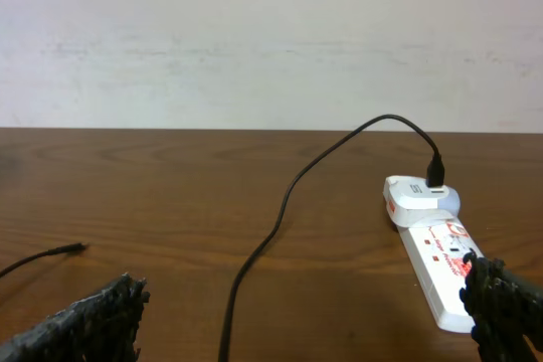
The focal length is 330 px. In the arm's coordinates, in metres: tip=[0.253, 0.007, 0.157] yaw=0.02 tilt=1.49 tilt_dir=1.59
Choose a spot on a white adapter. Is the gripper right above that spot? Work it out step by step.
White adapter: at (422, 207)
Where the gripper would land: below the image
Gap right in the image ~ 0.130 m
Gap up in the image ~ 0.205 m
Image right, in the arm's axes = (cos(yaw), sin(yaw)) = (cos(0.02), sin(0.02)) = (1.000, 0.020)
Image up, in the arm's axes = (-sin(yaw), cos(yaw)) = (-0.020, 1.000)
Move = gap right * image right + gap up * image up = 0.130 * (1.000, 0.020) + 0.205 * (-0.020, 1.000) = (0.126, 0.208) m
Goal = tip + move = (0.253, 0.007) + (0.126, 0.208) = (0.379, 0.215) m
Length of the move = sqrt(0.126**2 + 0.208**2) = 0.243 m
Lined up (within 0.02 m)? 0.243 >= 0.02, so no
